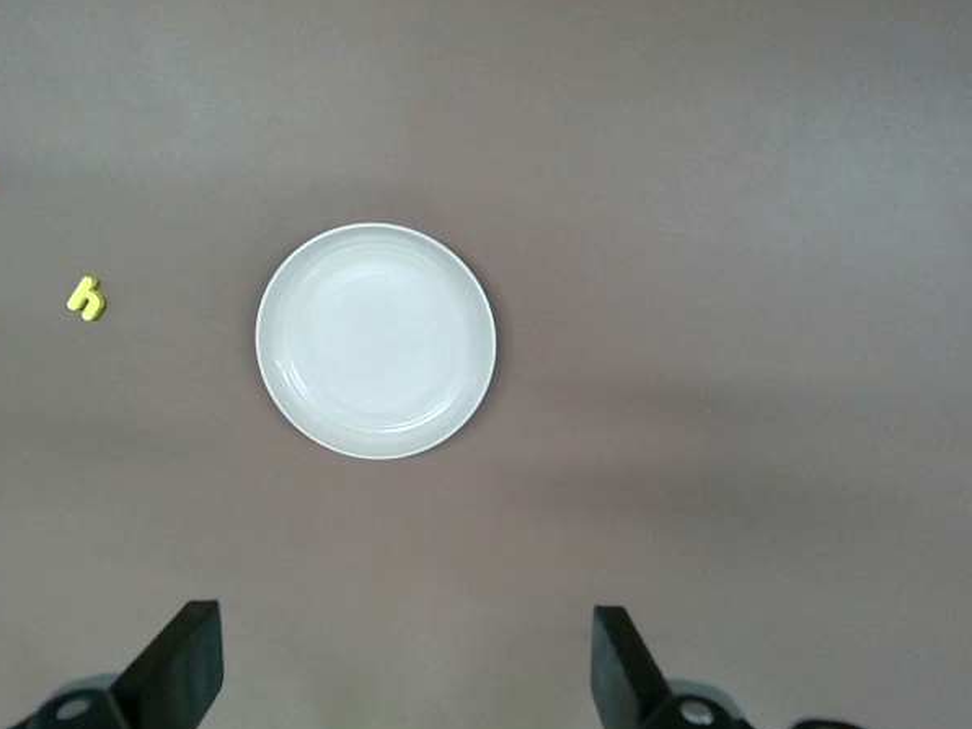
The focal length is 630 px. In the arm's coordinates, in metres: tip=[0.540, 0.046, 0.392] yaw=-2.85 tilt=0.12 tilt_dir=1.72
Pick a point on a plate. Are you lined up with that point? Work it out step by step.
Plate: pixel (375, 338)
Spot straight below the gripper: (444, 354)
Offset right in the image ≈ -0.058 m
Offset up in the image ≈ 0.014 m
Image right, in the arm's axes = (cos(yaw), sin(yaw)) = (cos(-2.85), sin(-2.85)) = (-0.958, -0.287)
Image up, in the arm's axes = (-sin(yaw), cos(yaw)) = (0.287, -0.958)
Move = offset right × image right + offset up × image up = -0.058 × (-0.958, -0.287) + 0.014 × (0.287, -0.958) = (0.060, 0.003) m
Target = tip + move = (0.540, 0.046) + (0.060, 0.003) = (0.600, 0.049) m
Distance to move = √(0.060² + 0.003²) = 0.060 m
Lined up (within 0.02 m)? 0.060 ≥ 0.02, so no
